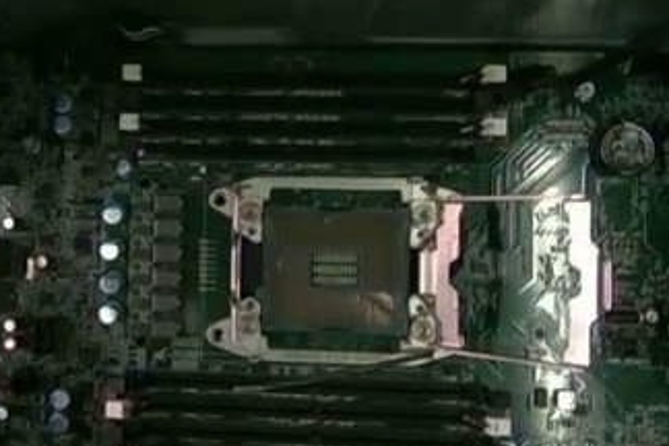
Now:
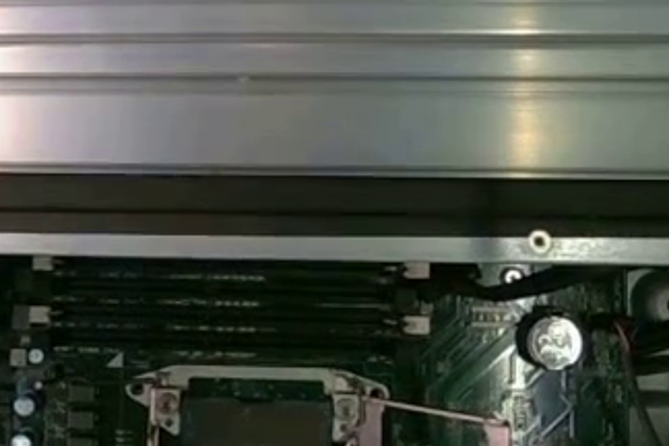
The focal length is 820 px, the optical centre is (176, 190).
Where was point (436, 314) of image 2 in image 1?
[513, 120]
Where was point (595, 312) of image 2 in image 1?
[668, 121]
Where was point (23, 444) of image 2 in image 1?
[111, 252]
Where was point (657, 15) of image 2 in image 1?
out of view
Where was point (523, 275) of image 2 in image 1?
[596, 87]
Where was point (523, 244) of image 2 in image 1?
out of view
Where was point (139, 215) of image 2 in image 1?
out of view
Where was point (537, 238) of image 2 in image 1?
out of view
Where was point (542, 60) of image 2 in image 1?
out of view
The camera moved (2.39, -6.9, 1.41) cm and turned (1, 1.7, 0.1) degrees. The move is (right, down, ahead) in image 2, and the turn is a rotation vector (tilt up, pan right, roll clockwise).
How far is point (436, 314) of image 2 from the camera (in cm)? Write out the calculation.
In image 1: (513, 120)
Lens distortion: small
Corrected for the turn = (513, 120) rotated by (-1, -1.7, -0.1) degrees = (484, 135)
Disparity in y = 135 - 314 = -179 px
Pixels from centre = 135 - 190 = -55 px
Depth = (focal length * move down - pixels from centre * move ahead) / disparity = (820 * (-6.9) - (-55) * 1.41) / (-179) = (-5658 - (-77.55)) / (-179) = -5580.45 / (-179) = 31.2 cm
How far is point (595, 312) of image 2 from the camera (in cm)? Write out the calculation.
In image 1: (668, 121)
Lens distortion: small
Corrected for the turn = (668, 121) rotated by (-1, -1.7, -0.1) degrees = (635, 136)
Disparity in y = 136 - 312 = -176 px
Pixels from centre = 136 - 190 = -54 px
Depth = (focal length * move down - pixels from centre * move ahead) / disparity = (820 * (-6.9) - (-54) * 1.41) / (-176) = (-5658 - (-76.14)) / (-176) = -5581.86 / (-176) = 31.7 cm
